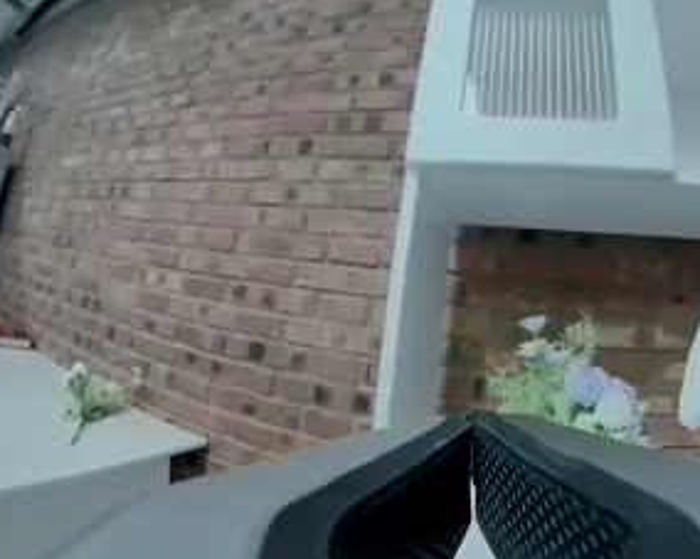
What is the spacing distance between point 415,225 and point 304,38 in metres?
0.800

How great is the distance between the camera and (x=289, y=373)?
789mm

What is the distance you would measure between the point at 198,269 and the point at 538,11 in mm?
884

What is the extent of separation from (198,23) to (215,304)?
973 mm

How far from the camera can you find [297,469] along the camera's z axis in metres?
0.087

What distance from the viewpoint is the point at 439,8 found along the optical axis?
1.318ft

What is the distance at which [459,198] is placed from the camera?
18.99 inches

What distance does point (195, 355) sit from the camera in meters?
0.898

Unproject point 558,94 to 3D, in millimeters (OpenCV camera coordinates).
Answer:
(222, -204, 333)

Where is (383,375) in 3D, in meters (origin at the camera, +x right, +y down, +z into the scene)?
(0.032, 0.101, 0.392)

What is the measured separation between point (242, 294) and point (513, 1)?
76.7 cm

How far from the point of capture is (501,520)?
0.300ft

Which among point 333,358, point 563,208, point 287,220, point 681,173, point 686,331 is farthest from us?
point 287,220

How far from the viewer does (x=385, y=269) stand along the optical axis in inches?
28.65

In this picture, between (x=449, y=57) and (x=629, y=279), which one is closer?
(x=449, y=57)

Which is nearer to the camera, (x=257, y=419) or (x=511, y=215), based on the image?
(x=511, y=215)

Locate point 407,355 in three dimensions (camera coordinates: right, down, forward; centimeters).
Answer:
(6.5, 9.0, 43.4)

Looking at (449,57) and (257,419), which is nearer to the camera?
(449,57)

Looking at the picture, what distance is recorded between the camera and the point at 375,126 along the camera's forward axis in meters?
0.777

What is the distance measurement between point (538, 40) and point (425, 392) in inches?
19.75

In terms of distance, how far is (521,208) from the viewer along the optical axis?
0.471m

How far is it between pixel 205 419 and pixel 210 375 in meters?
0.104

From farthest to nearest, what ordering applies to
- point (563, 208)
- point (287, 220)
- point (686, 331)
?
point (287, 220), point (686, 331), point (563, 208)
